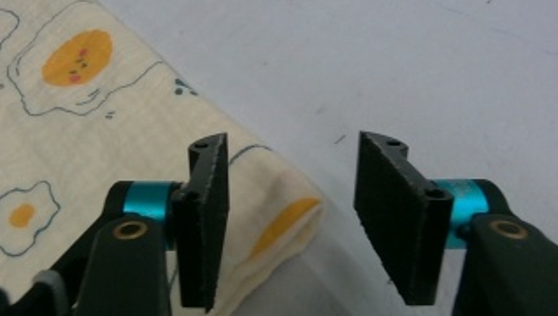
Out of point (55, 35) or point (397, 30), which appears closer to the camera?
point (397, 30)

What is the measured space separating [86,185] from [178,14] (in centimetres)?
9.5

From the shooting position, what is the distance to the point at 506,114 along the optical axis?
0.422 feet

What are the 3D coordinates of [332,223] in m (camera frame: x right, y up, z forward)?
(0.016, -0.020, 0.119)

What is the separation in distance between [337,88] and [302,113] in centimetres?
1.7

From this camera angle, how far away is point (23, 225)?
0.448 feet

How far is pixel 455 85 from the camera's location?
0.138 m

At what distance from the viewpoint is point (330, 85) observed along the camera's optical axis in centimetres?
14.7

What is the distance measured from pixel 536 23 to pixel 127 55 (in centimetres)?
16.8

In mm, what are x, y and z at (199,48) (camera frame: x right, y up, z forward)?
(-36, 50, 169)

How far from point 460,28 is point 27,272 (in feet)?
0.590

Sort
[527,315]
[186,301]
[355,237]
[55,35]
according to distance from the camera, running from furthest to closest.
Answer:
[55,35]
[355,237]
[186,301]
[527,315]

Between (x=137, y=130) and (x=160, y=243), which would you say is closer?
(x=160, y=243)

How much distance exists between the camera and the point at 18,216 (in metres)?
0.139

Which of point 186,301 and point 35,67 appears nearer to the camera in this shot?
point 186,301

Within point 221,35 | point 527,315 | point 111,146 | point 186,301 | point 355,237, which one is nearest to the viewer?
point 527,315

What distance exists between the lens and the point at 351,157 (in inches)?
5.11

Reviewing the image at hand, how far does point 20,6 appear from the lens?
0.215m

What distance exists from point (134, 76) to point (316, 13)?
0.086m

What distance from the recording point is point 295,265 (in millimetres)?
114

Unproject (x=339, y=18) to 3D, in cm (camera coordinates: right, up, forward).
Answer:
(2.6, 6.0, 16.4)

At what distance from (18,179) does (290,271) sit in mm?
117

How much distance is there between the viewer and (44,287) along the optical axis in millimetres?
58
